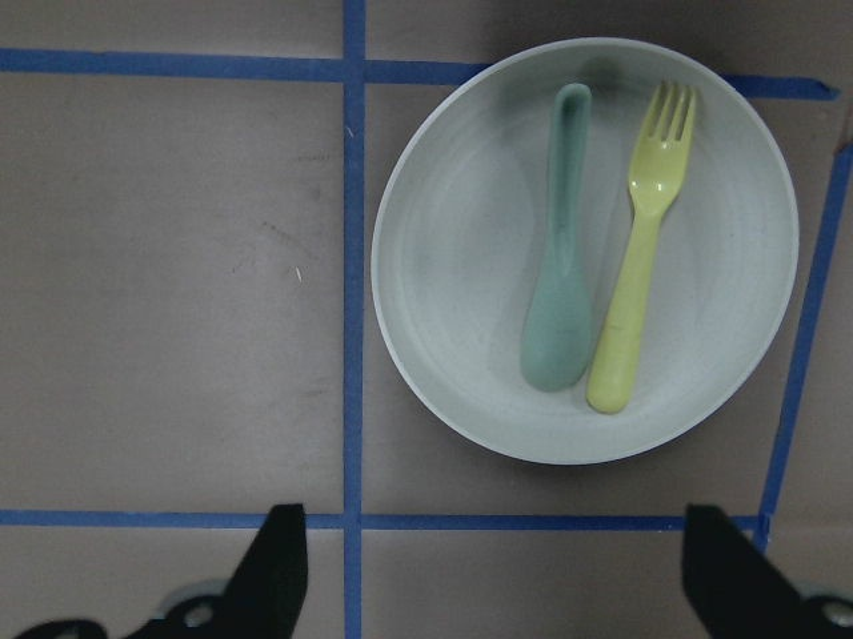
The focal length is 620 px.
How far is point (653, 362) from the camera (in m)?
0.34
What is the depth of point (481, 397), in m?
0.34
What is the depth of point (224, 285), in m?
0.31
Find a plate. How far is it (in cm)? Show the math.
Pixel: (460, 222)
Edges: (429, 406), (740, 96)
Span in pixels = √((740 - 429)² + (406 - 96)²) = 439 px
True span ≈ 20.2 cm
Depth = focal length · true span / span in pixels = 620 · 20.2 / 439 = 28.5 cm
